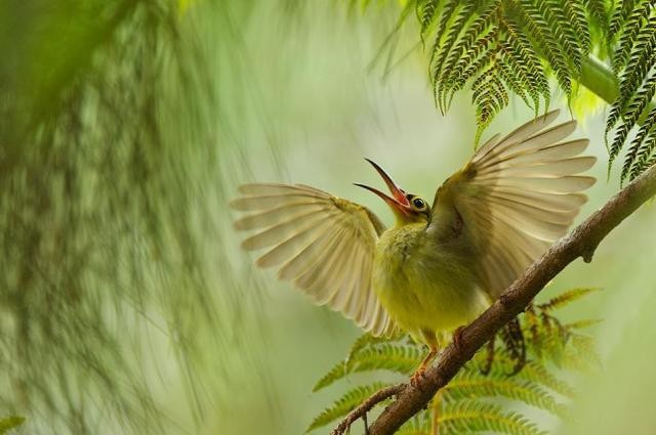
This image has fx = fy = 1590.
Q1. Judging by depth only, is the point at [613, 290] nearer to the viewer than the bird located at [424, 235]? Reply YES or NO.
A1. NO.

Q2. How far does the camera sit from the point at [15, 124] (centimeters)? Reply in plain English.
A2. From where the picture was taken, the point at [15, 124] is about 49.0 centimeters away.

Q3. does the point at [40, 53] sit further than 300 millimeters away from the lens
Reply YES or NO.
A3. YES.

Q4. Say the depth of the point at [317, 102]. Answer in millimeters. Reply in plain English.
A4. In this image, the depth of the point at [317, 102] is roughly 566 millimeters.

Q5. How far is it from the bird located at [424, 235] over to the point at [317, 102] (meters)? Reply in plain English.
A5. Between the bird located at [424, 235] and the point at [317, 102], the distance is 0.116 meters.

